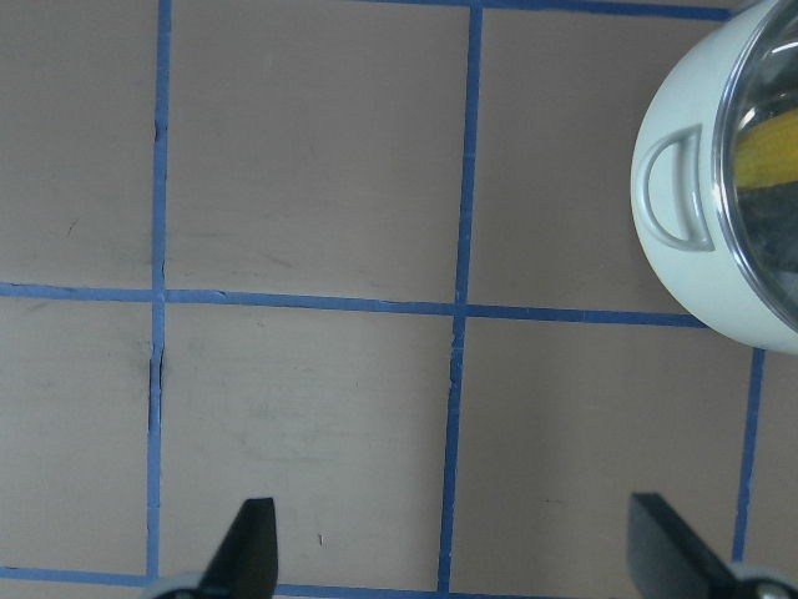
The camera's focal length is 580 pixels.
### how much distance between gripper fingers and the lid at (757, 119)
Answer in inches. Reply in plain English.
Distance is 14.1 inches.

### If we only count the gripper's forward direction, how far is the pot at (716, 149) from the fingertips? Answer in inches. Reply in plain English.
6.6 inches forward.

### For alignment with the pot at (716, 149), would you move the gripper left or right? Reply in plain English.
Right, that's it.

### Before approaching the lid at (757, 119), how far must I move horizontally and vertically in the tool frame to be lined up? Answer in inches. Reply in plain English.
You'd move 8.7 inches right and 6.1 inches up.

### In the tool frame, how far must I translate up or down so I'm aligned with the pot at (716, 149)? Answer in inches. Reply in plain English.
It's 4.9 inches up.

